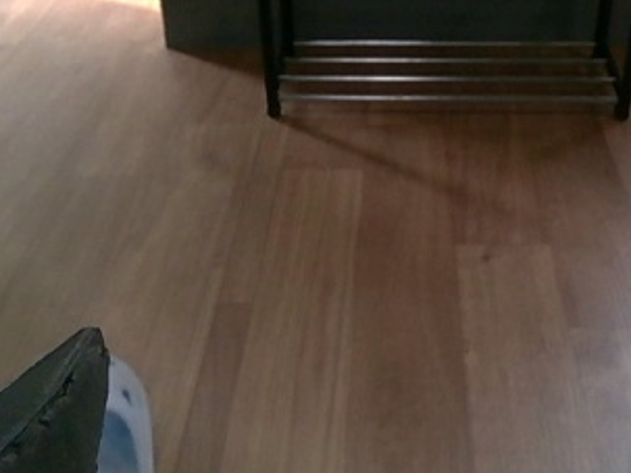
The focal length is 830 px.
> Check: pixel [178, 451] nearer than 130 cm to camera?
Yep
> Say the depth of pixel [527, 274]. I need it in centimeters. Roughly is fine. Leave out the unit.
86
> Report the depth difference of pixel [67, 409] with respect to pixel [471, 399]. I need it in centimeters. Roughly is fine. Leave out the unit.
-65
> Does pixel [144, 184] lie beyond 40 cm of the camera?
Yep
